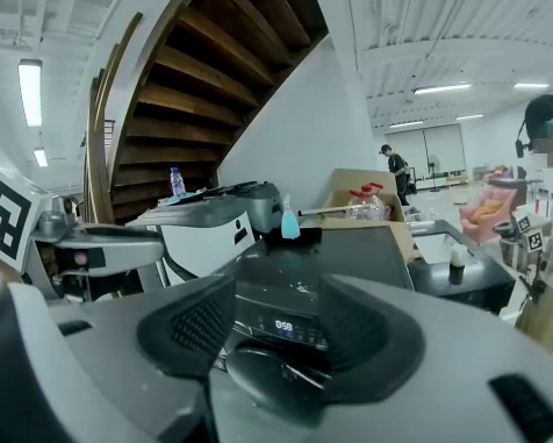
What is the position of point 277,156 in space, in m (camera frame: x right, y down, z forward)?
(0.006, -0.683, 1.760)

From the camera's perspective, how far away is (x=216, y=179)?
7.194 feet

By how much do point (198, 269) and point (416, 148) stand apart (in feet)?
22.188

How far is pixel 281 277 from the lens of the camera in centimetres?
52.7

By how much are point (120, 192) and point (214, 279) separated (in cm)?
197.9

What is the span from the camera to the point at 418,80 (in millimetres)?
2083

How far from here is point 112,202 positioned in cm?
128.6

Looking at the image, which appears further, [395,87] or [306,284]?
[395,87]

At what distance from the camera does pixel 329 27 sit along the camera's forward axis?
35.36 inches

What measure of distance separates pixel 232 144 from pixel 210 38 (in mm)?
1215

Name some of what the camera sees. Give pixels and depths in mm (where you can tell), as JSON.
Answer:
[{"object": "lit display", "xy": [278, 324], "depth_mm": 414}, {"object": "round door", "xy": [271, 372]}]

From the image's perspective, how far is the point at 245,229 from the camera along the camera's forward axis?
1041mm

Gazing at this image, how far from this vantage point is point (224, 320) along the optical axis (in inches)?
3.71

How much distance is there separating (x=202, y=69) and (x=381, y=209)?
5.071 feet

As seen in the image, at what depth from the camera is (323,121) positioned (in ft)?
4.878

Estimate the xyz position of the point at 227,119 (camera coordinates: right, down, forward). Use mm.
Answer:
(-490, -984, 1488)

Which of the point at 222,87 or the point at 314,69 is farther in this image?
the point at 314,69

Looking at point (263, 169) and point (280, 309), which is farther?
point (263, 169)
